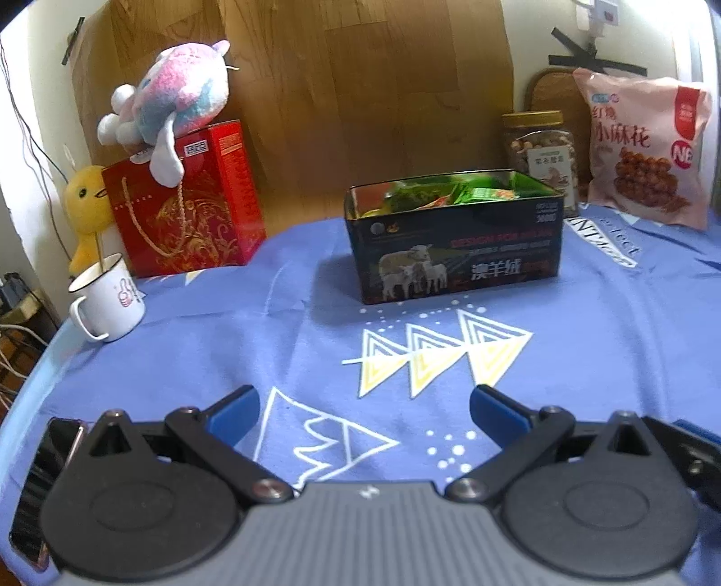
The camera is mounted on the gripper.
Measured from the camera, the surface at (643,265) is 27.4 centimeters away.
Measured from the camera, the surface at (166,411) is 23.2 centimeters away.
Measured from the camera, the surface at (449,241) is 27.4 centimeters away.
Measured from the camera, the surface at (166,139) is 30.0 centimeters away.
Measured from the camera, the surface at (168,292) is 39.3 centimeters away.
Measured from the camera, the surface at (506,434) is 10.5 centimeters away.
